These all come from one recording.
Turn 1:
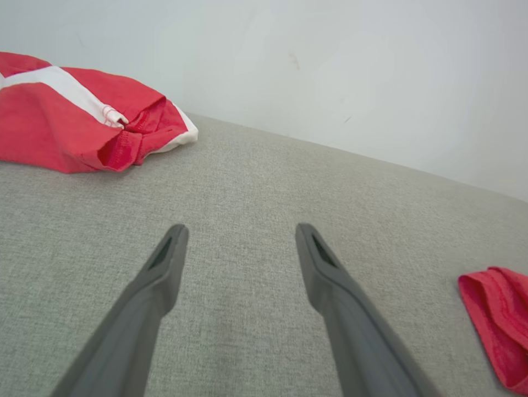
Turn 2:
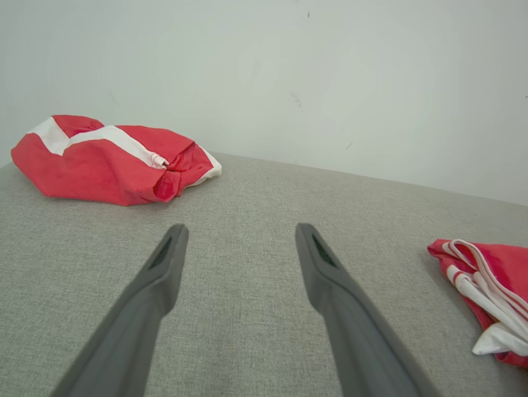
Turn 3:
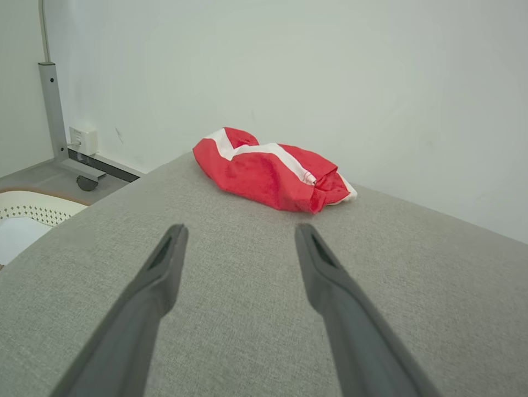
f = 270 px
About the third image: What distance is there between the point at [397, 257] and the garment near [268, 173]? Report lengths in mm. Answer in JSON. {"answer_mm": 176}
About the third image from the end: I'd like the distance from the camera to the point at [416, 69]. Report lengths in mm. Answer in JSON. {"answer_mm": 575}
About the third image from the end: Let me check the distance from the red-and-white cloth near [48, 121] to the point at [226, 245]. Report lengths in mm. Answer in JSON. {"answer_mm": 163}
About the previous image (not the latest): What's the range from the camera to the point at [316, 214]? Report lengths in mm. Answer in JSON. {"answer_mm": 324}
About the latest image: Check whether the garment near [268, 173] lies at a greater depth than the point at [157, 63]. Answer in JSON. {"answer": false}
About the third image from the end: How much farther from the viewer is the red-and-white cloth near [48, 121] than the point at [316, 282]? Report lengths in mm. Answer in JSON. {"answer_mm": 102}
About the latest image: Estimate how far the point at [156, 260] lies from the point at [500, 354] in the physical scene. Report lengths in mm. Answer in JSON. {"answer_mm": 310}
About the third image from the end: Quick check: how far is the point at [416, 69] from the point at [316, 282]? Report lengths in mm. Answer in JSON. {"answer_mm": 647}
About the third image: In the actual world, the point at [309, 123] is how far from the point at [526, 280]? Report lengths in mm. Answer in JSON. {"answer_mm": 489}
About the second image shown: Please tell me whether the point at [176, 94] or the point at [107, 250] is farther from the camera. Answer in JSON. {"answer": "point at [176, 94]"}
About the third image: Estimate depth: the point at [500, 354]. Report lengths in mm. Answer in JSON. {"answer_mm": 244}
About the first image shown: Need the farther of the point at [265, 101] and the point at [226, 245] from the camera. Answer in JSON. {"answer": "point at [265, 101]"}
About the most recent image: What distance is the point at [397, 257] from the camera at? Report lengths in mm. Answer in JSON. {"answer_mm": 321}
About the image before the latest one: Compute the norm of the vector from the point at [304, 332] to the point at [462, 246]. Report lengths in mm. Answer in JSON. {"answer_mm": 176}
